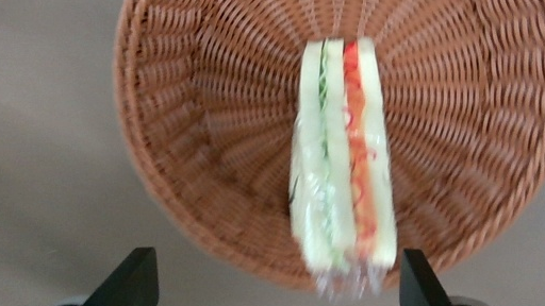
Locate the sandwich and estimate the distance from the camera (centimeters). Don't guess: give "missing" if it isn't shown. -> (344, 172), 23 cm
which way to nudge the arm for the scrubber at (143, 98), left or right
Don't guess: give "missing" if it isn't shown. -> missing
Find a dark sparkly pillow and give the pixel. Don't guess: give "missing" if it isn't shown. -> missing
